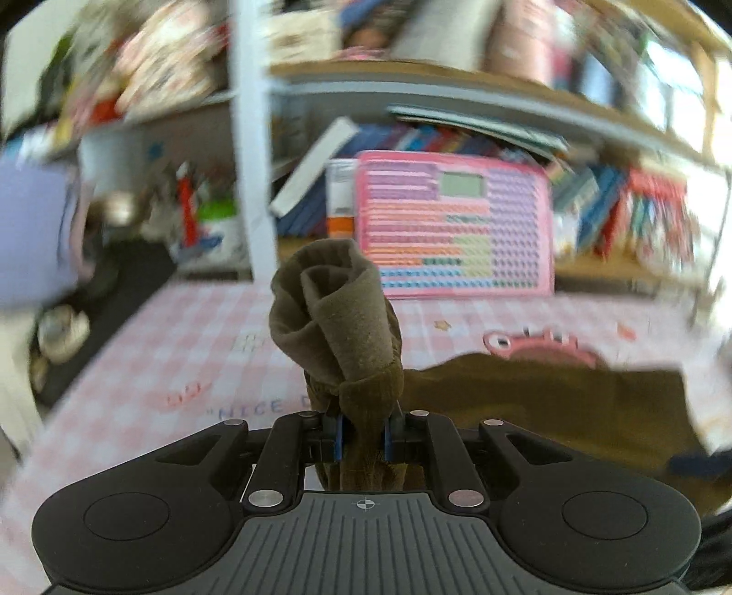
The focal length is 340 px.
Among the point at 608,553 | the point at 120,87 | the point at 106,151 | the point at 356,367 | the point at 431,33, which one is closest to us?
the point at 608,553

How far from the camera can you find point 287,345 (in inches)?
4.48

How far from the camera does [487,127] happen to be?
0.425 m

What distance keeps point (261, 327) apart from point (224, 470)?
36.6 centimetres

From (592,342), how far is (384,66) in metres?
0.467

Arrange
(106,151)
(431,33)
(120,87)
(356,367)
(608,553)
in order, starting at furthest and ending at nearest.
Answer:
(106,151) → (120,87) → (431,33) → (356,367) → (608,553)

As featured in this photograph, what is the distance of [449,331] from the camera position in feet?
1.375

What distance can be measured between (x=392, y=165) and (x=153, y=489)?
0.482 m

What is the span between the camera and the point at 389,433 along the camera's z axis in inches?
4.06

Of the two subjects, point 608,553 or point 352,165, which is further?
point 352,165

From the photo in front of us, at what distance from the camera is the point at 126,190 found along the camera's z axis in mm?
619

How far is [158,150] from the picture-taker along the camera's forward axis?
66.4cm

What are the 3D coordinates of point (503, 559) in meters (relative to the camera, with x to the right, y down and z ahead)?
(0.022, 0.039, 0.042)

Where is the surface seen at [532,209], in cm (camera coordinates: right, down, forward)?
(26.1, -16.8, 47.9)

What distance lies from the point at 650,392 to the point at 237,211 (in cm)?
65.8

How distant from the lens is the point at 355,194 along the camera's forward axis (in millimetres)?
471

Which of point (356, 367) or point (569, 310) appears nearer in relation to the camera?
point (356, 367)

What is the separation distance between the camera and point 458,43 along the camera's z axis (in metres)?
0.316

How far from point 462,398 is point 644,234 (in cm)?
62.6

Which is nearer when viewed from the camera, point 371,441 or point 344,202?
point 371,441

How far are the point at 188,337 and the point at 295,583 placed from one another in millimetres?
422

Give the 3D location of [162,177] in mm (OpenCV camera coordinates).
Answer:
(-450, -301, 608)

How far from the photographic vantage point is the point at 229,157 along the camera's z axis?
668mm
